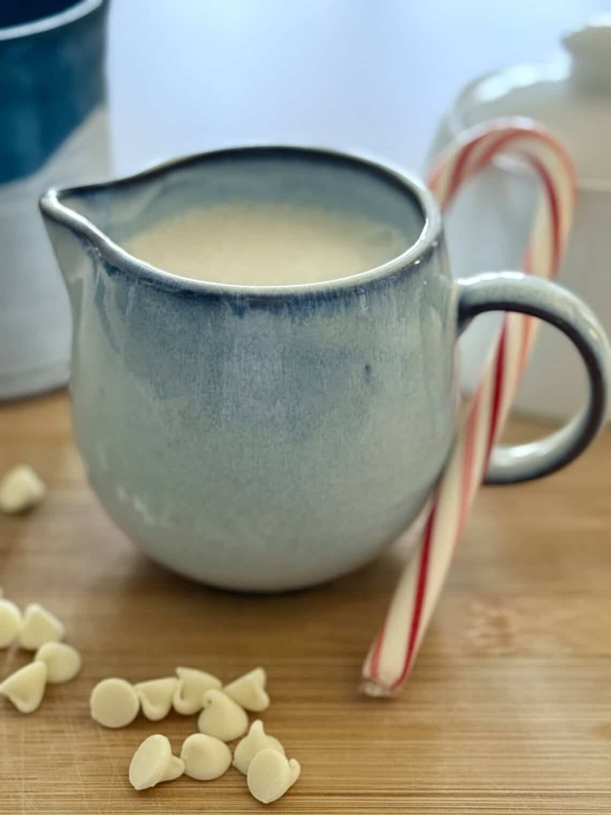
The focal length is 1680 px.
Figure out the length of the red and white striped candy cane at (487,392). Use centimeters.
13.8cm.
If you measured from the camera, would the white chocolate chip at (271,775) or the red and white striped candy cane at (487,392) be closer?
The white chocolate chip is closer to the camera.
How much is the width of the white chocolate chip at (271,775)? Use centimeters.
That'd be about 1.0cm.
What is the true length of the pitcher rim, not its size in pixels? Use centimeters.
8.3cm or so.
